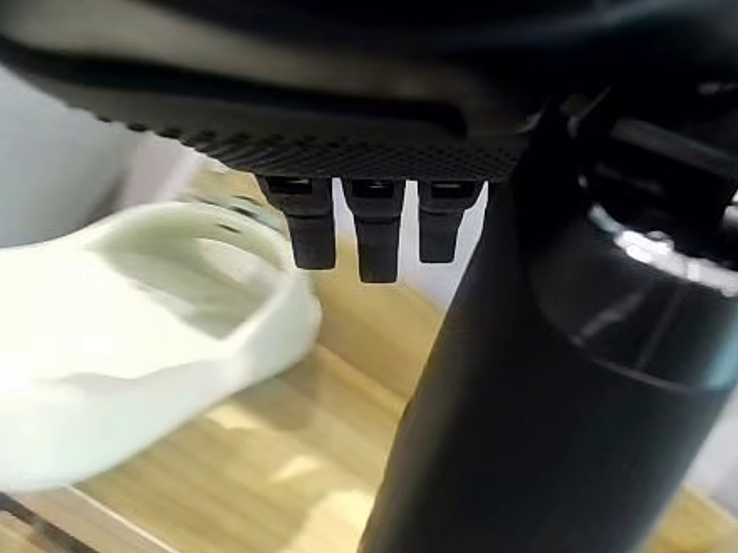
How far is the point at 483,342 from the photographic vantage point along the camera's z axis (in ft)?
0.204

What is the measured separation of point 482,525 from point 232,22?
2.57 inches

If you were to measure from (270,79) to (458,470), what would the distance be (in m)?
0.053

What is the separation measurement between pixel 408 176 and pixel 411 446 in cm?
4.3

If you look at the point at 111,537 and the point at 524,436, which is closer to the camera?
the point at 524,436

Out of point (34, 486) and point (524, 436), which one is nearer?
point (524, 436)

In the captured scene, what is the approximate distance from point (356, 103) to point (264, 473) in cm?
22.1

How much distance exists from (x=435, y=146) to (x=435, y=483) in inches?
1.83

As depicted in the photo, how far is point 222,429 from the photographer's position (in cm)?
25.4

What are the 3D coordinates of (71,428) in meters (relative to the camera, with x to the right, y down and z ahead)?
(-0.101, 0.052, 0.189)

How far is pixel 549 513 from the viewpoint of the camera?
0.202 feet

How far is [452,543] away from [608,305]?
42 mm

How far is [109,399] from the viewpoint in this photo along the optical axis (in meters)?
0.197

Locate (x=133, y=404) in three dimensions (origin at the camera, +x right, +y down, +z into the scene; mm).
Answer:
(-86, 47, 200)

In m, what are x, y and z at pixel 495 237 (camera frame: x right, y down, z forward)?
(0.016, -0.005, 0.061)

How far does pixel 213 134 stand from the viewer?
0.066 meters

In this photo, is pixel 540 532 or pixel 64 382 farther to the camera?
pixel 64 382

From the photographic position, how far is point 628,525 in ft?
0.199

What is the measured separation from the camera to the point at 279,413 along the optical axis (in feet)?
0.920

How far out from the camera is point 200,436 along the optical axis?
24.3 centimetres

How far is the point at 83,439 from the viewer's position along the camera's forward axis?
19.0cm
